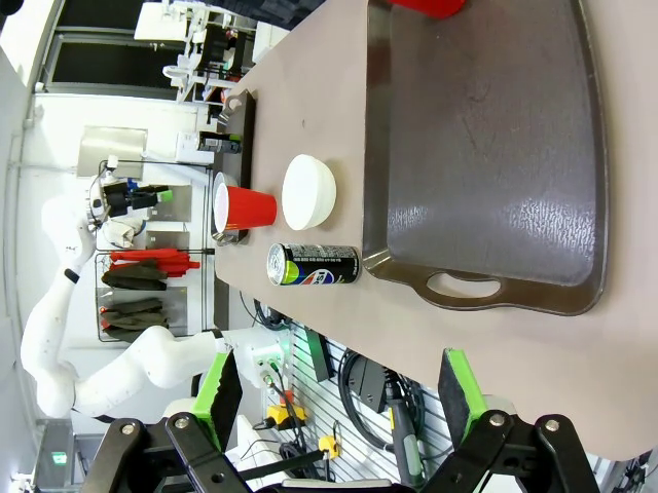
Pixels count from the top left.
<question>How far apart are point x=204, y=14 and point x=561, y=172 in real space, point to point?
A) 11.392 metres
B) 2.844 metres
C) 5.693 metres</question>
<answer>B</answer>
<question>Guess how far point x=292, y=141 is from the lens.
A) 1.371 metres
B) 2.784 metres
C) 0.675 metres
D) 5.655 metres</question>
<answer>C</answer>
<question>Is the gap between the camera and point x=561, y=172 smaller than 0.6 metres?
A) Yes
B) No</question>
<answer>A</answer>
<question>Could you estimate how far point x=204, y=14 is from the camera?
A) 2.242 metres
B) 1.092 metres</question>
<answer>A</answer>
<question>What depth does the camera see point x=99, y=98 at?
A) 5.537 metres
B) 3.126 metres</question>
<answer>B</answer>
